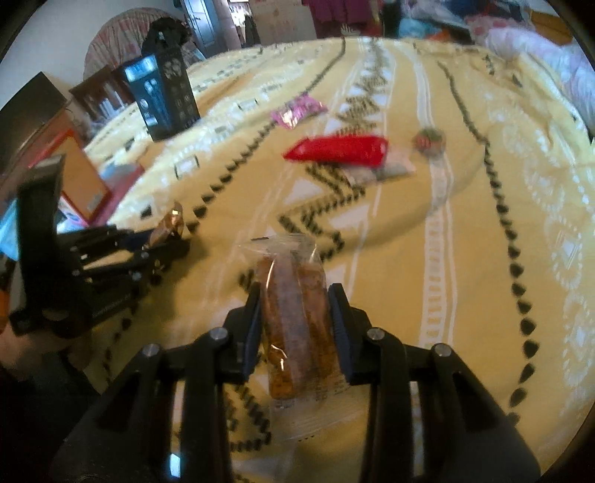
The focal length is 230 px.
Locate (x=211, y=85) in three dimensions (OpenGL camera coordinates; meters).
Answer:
(-0.254, 0.465, -0.559)

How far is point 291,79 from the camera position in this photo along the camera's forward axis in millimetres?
449

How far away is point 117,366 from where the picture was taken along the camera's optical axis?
0.132 metres

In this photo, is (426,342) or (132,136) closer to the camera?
(426,342)

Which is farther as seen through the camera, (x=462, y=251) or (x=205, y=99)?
(x=205, y=99)

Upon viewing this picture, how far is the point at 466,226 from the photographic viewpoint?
163 millimetres

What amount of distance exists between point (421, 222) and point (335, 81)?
15.85 inches

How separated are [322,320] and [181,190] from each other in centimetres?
25.0

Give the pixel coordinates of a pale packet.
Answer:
[394,169]

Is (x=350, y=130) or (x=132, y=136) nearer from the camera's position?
(x=350, y=130)

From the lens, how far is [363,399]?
10.4 centimetres

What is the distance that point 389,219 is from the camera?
0.183m

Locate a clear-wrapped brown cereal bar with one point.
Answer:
(293,316)

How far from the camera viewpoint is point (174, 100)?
0.335 m

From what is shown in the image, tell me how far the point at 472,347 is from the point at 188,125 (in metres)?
0.532

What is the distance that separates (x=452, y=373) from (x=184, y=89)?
0.521 m

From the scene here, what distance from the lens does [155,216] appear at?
0.247 metres

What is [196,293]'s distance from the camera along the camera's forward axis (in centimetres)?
17.3

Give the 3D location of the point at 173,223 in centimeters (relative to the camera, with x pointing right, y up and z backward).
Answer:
(-10.7, 1.1, -18.4)
